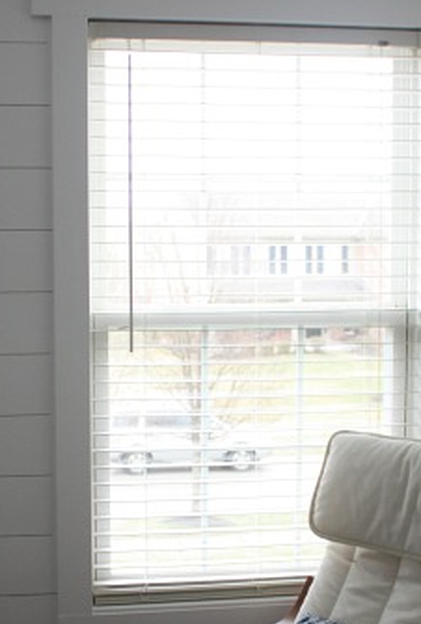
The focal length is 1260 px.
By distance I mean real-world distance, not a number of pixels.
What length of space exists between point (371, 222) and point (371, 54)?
48 centimetres

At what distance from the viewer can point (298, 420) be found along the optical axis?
373 cm

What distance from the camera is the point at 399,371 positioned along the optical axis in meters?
3.80

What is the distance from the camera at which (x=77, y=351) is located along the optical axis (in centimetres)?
354

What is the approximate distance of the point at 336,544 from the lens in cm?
341

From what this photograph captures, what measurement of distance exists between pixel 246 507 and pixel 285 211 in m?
0.87

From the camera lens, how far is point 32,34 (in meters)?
3.52

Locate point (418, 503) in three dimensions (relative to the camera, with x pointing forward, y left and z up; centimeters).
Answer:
(323, -53, -49)

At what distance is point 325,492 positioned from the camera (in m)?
3.38

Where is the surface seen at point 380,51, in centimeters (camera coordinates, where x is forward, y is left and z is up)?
(374, -49, 75)

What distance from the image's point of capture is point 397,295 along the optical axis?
12.5 ft

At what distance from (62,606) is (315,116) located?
1583mm

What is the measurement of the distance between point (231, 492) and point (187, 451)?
183mm

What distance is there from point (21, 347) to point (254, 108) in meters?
0.95

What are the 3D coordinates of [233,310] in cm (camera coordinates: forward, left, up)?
(369, -7, 0)

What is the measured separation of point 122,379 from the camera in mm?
3638

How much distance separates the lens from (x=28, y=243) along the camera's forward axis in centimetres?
353

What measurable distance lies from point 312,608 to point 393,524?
1.08ft
